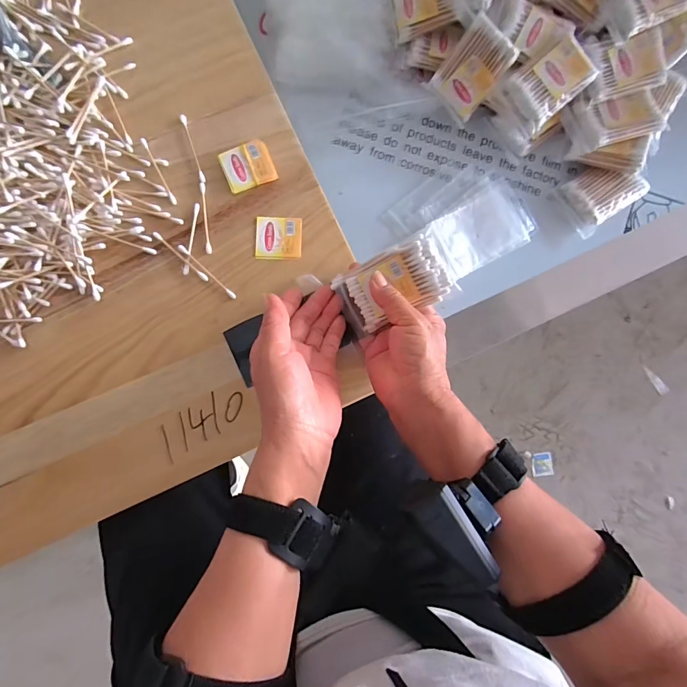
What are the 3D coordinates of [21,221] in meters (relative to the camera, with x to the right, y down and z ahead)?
(-0.294, -0.112, 0.358)

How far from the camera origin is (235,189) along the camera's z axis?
38.3cm

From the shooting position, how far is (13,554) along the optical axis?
351 millimetres

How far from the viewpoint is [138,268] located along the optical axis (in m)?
0.38

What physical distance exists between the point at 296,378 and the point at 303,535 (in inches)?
3.95

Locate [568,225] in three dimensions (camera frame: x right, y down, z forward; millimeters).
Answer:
(251, -131, 437)

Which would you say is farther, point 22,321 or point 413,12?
point 413,12

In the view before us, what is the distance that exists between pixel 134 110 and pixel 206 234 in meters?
0.14

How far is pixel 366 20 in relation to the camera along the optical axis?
41.5cm

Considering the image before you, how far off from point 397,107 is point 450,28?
9.9cm

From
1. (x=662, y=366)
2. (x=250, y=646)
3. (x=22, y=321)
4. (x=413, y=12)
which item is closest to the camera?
(x=250, y=646)

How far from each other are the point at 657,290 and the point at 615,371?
9.08 inches

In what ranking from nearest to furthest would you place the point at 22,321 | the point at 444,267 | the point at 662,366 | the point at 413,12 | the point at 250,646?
the point at 250,646 < the point at 444,267 < the point at 22,321 < the point at 413,12 < the point at 662,366

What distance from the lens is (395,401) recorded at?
304 millimetres

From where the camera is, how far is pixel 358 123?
0.45m

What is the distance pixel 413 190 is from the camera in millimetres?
446

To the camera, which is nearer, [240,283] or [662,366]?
[240,283]

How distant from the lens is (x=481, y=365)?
2.881 ft

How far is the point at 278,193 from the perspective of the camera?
1.278 feet

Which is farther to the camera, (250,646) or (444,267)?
(444,267)

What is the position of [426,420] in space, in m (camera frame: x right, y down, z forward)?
(0.062, 0.057, 0.291)

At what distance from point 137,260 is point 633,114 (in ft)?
1.75

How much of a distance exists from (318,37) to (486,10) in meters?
0.17
